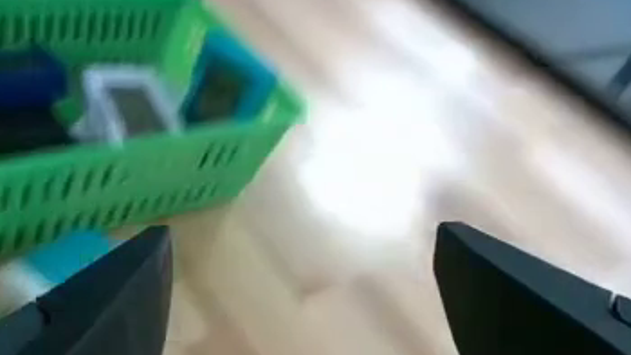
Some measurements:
In the depth comparison of the spot at pixel (65, 31) and the spot at pixel (498, 285), the closer one is the spot at pixel (498, 285).
The distance between the lens and the spot at pixel (298, 287) is 10.0 in.
Comparing how far the spot at pixel (298, 211) and the spot at pixel (469, 157) are from the camera, the nearer is the spot at pixel (298, 211).
